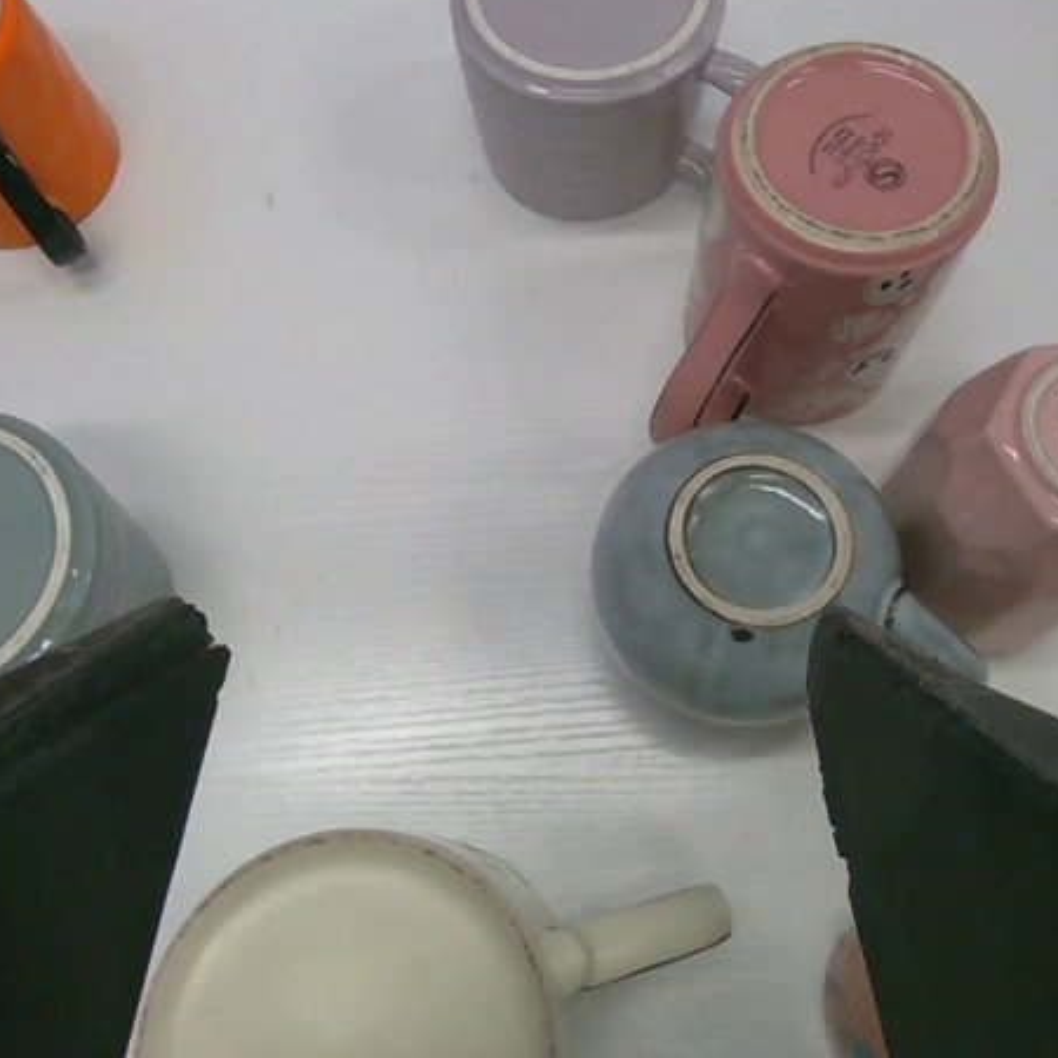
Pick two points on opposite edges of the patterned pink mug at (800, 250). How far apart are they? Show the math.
Real size: about 7.5 cm
Endpoints: (703, 228), (939, 283)
Size in pixels = sqrt((939 - 703)^2 + (283 - 228)^2) = 242 px
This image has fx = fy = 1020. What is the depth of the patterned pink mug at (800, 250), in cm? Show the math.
Distance = focal length * real size / size in pixels = 1020 * 7.5 / 242 = 31.6 cm
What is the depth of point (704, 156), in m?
0.424
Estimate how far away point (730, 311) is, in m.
0.324
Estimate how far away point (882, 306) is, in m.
0.316
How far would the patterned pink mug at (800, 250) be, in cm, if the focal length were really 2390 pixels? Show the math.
Distance = focal length * real size / size in pixels = 2390 * 7.5 / 242 = 74.1 cm
